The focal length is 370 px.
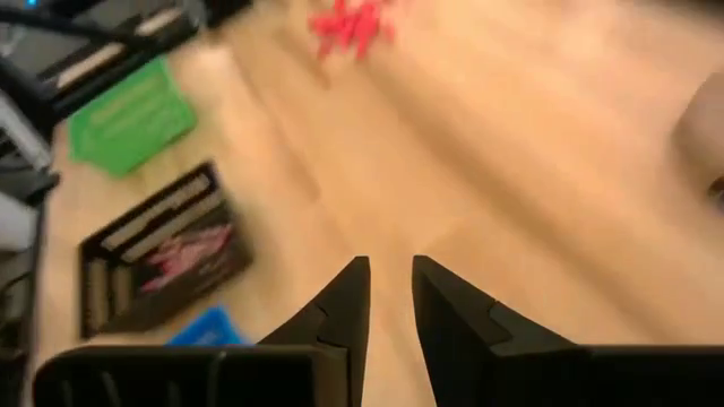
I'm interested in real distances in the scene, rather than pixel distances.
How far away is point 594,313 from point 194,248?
0.342 metres

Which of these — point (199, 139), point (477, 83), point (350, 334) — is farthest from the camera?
point (199, 139)

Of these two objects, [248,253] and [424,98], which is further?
[424,98]

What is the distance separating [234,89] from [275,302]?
0.332 meters

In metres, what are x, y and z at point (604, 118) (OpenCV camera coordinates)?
(0.203, -0.073, 0.301)

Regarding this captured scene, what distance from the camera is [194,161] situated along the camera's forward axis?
17.93 inches

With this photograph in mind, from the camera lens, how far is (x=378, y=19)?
18.60 inches

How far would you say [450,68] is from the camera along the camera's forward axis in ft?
1.283

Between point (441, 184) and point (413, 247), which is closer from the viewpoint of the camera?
point (413, 247)

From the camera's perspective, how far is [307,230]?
0.341m

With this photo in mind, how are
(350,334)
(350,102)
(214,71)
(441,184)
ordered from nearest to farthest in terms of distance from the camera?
(350,334) → (441,184) → (350,102) → (214,71)

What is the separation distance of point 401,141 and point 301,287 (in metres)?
0.168

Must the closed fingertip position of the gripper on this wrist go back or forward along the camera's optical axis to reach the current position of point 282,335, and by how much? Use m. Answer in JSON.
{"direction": "back", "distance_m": 0.048}

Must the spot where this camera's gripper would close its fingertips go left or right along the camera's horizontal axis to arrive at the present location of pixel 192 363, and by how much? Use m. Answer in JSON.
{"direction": "left", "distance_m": 0.026}

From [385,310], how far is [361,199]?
4.20 inches

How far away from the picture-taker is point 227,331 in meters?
0.253

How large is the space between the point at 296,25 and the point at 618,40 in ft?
1.350

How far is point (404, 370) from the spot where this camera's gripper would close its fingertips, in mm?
171

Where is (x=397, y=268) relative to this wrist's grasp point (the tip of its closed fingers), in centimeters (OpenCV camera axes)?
(2.0, 3.1, 18.2)

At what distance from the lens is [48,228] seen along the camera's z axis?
0.483 m

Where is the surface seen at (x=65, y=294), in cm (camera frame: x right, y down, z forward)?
(-32.9, 9.9, 40.5)

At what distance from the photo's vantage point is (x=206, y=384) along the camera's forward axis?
0.035m

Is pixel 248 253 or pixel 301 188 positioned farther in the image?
pixel 301 188

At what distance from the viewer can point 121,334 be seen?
326 mm

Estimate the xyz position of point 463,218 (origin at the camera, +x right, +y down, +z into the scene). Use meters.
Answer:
(0.084, 0.010, 0.296)

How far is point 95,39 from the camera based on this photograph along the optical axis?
0.582 m

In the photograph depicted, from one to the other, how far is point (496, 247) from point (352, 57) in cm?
30.7
